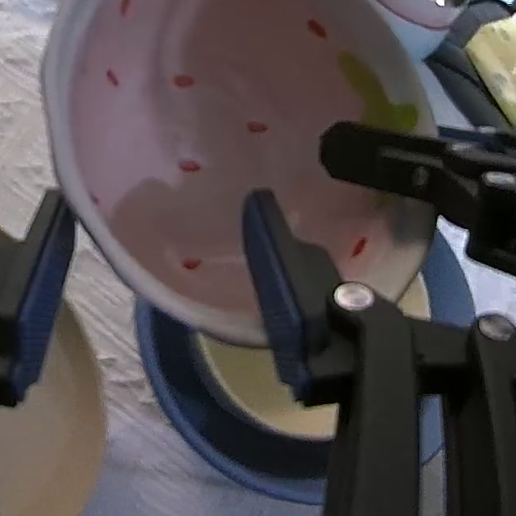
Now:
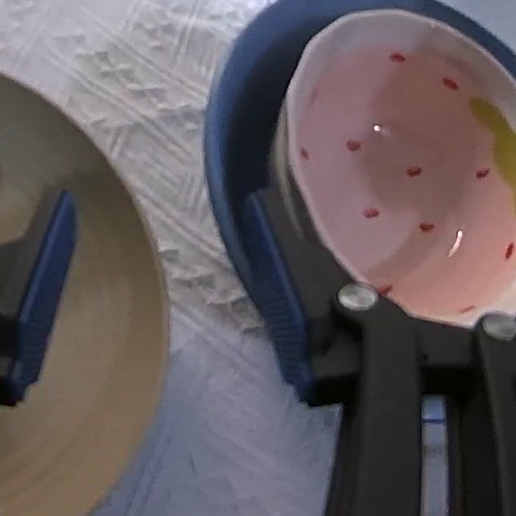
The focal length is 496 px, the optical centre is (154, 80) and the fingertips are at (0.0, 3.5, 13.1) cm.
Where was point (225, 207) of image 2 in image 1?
[148, 333]
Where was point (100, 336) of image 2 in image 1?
[53, 420]
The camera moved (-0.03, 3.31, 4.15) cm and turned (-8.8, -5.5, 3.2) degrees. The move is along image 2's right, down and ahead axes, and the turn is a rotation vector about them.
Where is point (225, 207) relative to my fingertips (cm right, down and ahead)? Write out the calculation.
Match in image 1: (148, 333)
Lens distortion: too large to triangulate
Depth ~ 12.6 cm
Right of the camera = (x - centre x) * depth / focal length = (225 - 154) * 12.6 / 496 = 1.8 cm
Down from the camera = (y - centre y) * depth / focal length = (207 - 80) * 12.6 / 496 = 3.2 cm
Offset = (right, down, depth) - fingertips = (1.8, 3.2, 12.6) - (0.0, 3.5, 13.1) = (1.8, -0.3, -0.5) cm
Between the fingers? yes
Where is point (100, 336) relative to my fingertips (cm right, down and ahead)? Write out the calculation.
Match in image 1: (53, 420)
Lens distortion: too large to triangulate
Depth ~ 15.0 cm
Right of the camera ~ -1.8 cm
Down from the camera ~ 8.6 cm
Offset = (right, down, depth) - fingertips = (-1.8, 8.6, 15.0) - (0.0, 3.5, 13.1) = (-1.8, 5.1, 1.9) cm
Between the fingers? no
